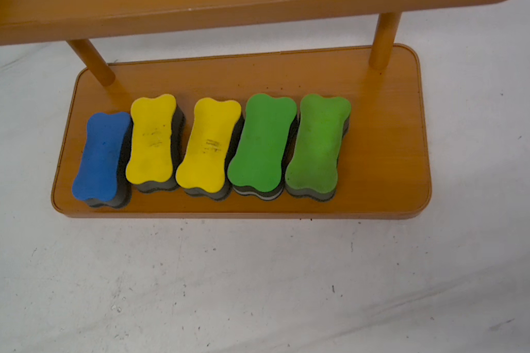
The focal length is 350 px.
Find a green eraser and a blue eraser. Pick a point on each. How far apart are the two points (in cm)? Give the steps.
Green eraser: at (269, 114), depth: about 25.8 cm
Blue eraser: at (101, 187), depth: about 26.3 cm
Offset across the image: about 13.7 cm
Depth offset = 26.3 - 25.8 = 0.5 cm
Straight-line distance = sqrt(offset across the image^2 + depth offset^2) = sqrt(13.7^2 + 0.5^2) = 13.7 cm
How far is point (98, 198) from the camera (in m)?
0.261
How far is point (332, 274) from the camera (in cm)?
24.9
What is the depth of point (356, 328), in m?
0.236
